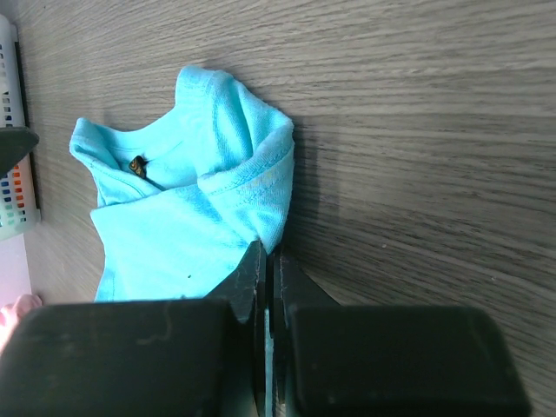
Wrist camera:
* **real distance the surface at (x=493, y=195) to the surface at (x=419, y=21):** 5.5 cm
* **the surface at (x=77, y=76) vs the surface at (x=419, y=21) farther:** the surface at (x=77, y=76)
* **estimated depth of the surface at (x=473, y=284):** 10.0 cm
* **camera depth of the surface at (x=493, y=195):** 9.3 cm
